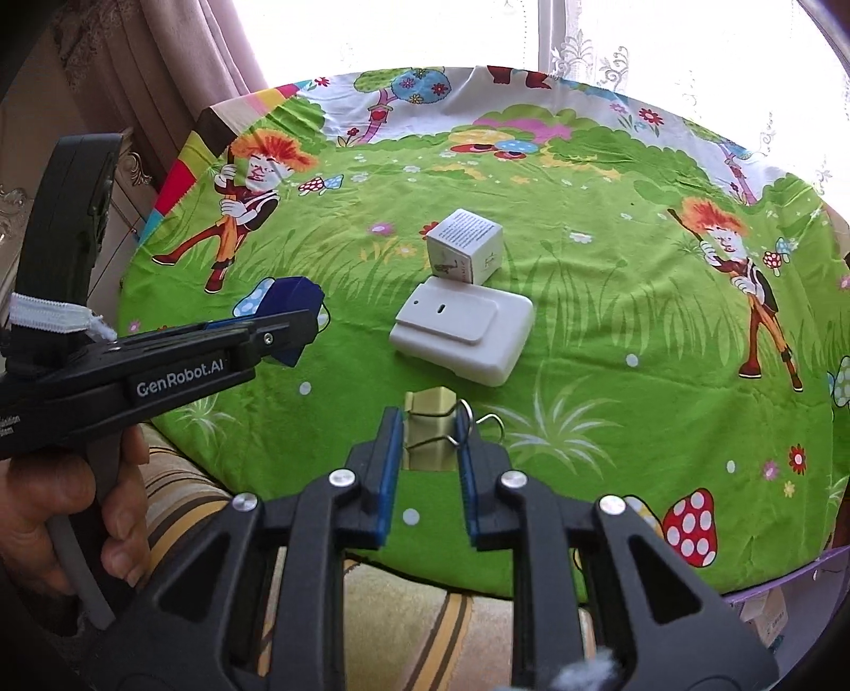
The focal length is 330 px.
| the small printed cardboard cube at (x=468, y=245) aperture needed | 0.059 meters |
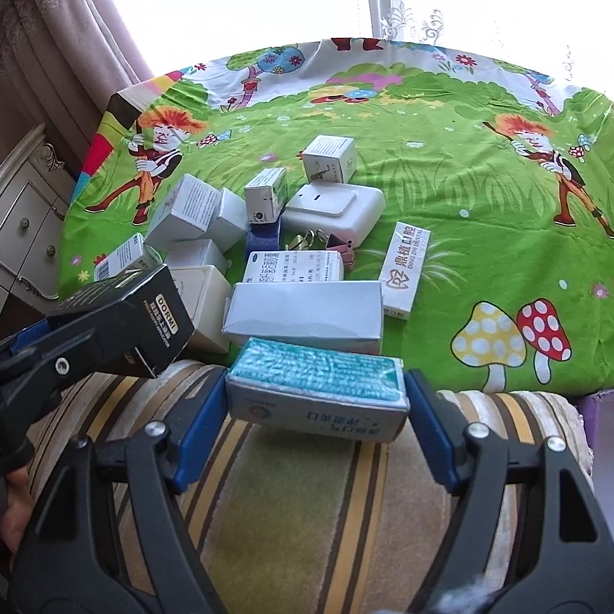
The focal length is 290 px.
| the slim white carton at (x=404, y=267) aperture needed | 0.029 meters |
